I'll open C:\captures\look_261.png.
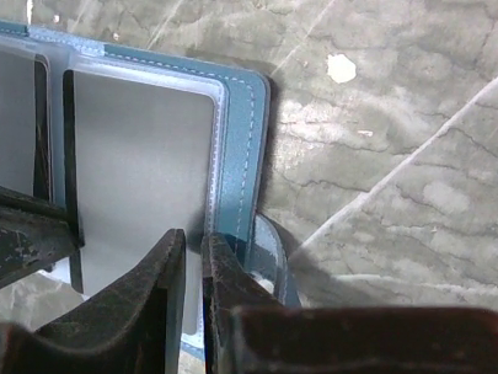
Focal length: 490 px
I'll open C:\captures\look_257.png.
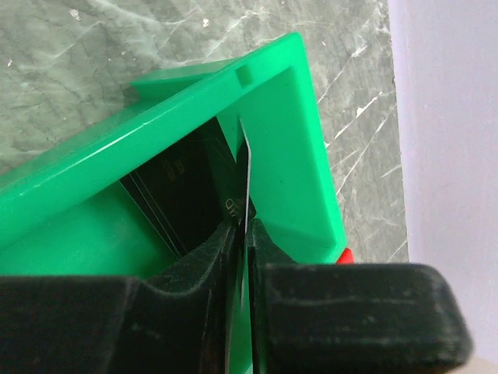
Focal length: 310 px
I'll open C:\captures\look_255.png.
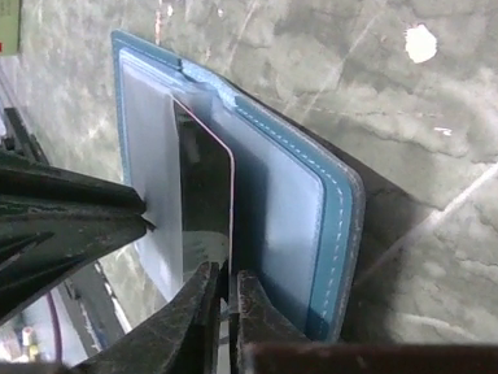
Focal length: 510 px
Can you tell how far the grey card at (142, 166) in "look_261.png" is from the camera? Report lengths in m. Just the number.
0.156
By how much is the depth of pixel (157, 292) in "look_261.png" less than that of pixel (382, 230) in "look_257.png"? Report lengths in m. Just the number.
0.335
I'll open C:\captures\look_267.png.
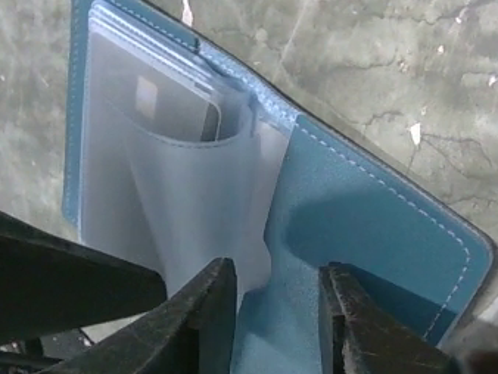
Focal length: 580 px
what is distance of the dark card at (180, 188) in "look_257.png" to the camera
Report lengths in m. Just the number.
0.162
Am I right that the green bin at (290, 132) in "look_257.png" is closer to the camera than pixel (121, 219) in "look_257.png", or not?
yes
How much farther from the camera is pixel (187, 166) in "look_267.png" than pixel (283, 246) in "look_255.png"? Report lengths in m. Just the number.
0.043
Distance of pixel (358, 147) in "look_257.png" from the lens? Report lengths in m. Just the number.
0.333
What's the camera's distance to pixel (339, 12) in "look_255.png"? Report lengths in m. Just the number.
0.114
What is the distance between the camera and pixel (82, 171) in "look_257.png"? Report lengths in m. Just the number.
0.072
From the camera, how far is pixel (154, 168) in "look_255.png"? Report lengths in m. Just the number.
0.189
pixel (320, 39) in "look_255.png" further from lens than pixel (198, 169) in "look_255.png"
no
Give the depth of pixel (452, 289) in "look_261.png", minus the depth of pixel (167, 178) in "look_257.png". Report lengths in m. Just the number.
-0.031
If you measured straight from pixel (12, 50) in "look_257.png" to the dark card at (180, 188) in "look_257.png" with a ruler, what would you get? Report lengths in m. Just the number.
0.089
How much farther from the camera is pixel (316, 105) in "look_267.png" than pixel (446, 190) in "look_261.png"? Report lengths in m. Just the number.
0.027
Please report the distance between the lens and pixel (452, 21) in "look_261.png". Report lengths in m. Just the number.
0.107
